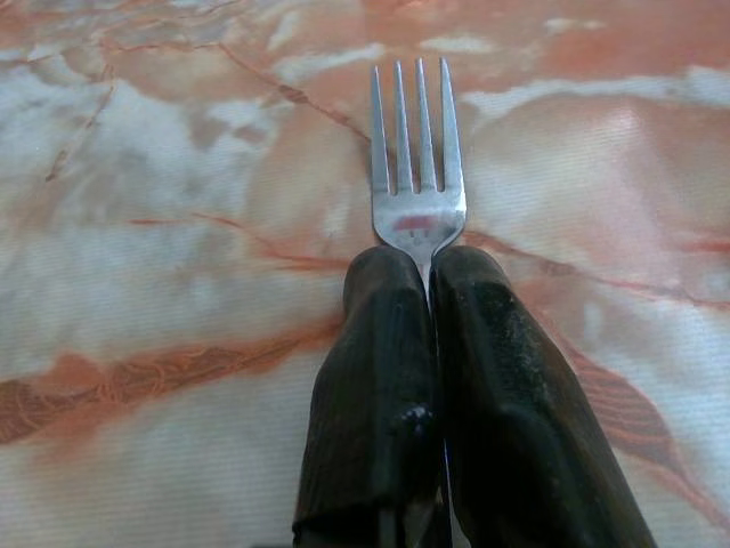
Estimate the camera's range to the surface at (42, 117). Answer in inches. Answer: Depth: 6.6 inches.
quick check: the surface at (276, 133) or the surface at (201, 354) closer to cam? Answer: Closer: the surface at (201, 354)
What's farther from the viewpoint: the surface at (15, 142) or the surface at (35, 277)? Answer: It would be the surface at (15, 142).
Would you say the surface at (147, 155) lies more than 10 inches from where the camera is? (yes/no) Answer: no
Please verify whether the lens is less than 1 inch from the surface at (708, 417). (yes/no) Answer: no
